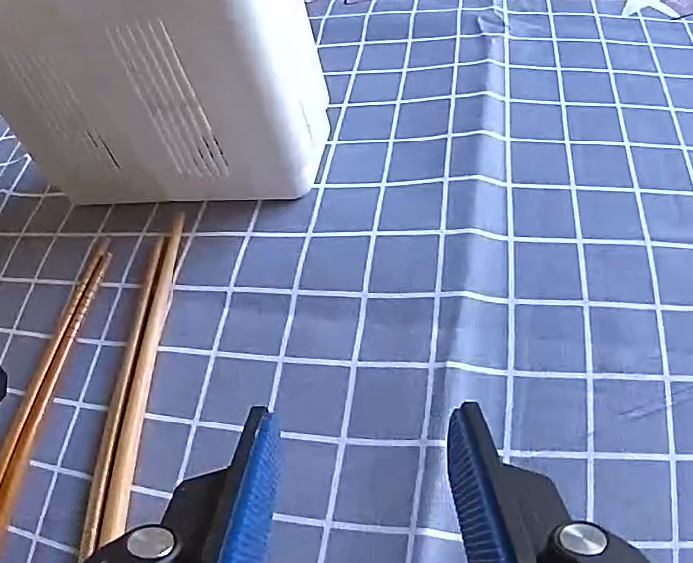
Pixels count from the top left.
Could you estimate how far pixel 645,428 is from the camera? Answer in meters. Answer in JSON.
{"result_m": 0.169}
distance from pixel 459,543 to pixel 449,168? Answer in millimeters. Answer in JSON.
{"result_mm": 147}
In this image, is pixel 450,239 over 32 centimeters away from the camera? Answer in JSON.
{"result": false}
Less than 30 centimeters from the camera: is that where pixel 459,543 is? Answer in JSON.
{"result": true}
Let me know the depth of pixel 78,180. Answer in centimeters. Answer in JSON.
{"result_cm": 26.6}
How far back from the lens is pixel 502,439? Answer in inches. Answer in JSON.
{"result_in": 7.0}
